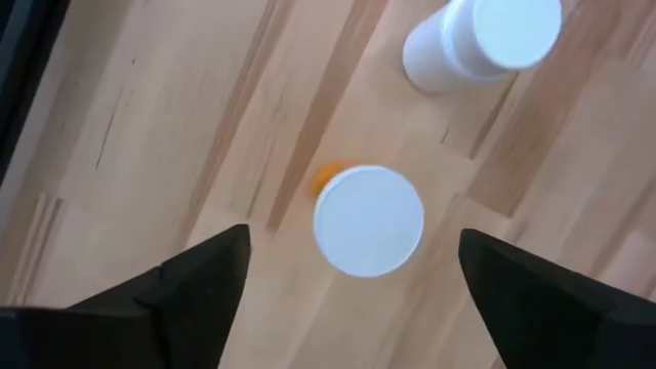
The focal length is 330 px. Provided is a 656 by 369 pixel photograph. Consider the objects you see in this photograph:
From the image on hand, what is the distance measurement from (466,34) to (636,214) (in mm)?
204

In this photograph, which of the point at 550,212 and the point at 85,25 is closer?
the point at 85,25

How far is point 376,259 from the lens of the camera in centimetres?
13.2

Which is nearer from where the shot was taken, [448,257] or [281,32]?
[281,32]

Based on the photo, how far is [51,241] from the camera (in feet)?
0.575

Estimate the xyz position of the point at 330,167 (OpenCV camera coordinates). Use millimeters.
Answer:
(0, -11, 190)

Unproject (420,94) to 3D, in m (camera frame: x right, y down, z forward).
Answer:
(0.052, -0.053, 0.190)

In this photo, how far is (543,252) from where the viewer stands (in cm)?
22.0

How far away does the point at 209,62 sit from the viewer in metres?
0.171

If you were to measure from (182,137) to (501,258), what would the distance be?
0.521 ft

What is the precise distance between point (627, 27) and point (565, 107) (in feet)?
0.195

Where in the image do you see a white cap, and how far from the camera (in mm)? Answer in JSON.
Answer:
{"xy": [370, 221], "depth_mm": 129}

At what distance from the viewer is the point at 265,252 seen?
0.193 m

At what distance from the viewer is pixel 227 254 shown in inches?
3.42

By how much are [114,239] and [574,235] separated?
0.286 meters

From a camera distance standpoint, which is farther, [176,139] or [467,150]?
[467,150]

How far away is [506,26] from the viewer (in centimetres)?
11.9

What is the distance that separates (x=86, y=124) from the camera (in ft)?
0.551
